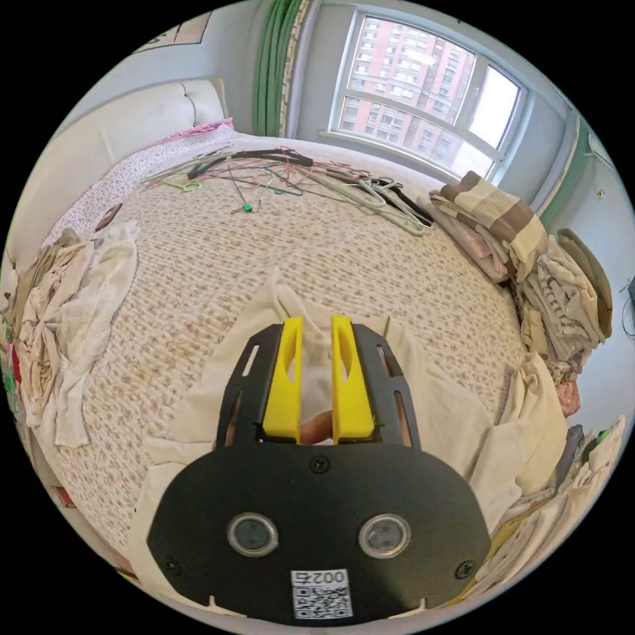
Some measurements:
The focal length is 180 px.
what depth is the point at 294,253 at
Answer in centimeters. About 32.4 cm
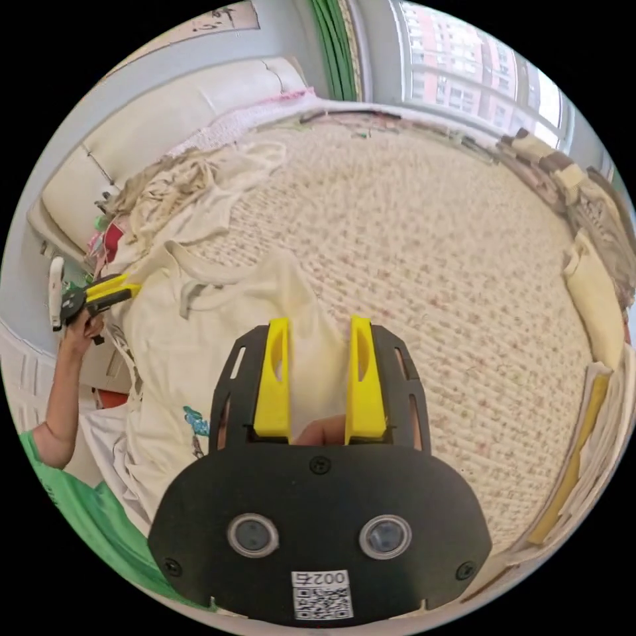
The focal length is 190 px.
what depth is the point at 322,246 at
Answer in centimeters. About 23.7 cm
